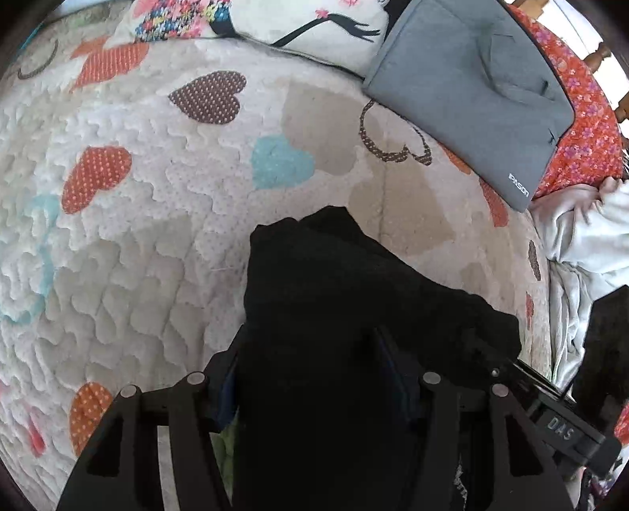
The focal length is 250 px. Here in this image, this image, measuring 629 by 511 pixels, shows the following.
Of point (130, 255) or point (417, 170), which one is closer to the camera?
point (130, 255)

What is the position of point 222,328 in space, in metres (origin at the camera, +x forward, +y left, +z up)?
(0.122, 0.050, -0.039)

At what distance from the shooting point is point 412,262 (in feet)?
0.600

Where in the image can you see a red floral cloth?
[582, 109]

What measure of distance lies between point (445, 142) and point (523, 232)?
249mm

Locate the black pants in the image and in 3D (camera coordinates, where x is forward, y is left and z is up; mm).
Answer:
[336, 284], at (109, -10, -13)

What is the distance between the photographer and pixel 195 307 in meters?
0.121

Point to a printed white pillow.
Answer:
(308, 26)

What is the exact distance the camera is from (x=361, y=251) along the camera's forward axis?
0.413ft

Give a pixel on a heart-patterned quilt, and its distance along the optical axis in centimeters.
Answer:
(136, 236), 12.0 centimeters

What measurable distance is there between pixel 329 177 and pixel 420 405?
168mm

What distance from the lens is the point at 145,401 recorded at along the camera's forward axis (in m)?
0.057

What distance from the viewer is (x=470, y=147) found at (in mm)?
286

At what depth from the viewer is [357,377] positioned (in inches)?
3.55

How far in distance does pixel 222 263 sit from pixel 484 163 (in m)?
0.389

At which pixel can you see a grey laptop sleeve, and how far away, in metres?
(474, 90), 0.229 metres

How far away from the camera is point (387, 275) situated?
0.403 feet

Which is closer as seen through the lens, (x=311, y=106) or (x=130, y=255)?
(x=130, y=255)

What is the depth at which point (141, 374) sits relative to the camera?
94mm

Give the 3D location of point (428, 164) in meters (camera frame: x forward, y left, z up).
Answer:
(0.251, -0.133, 0.108)

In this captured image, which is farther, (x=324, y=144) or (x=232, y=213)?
(x=324, y=144)

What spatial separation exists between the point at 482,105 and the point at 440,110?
0.253 ft
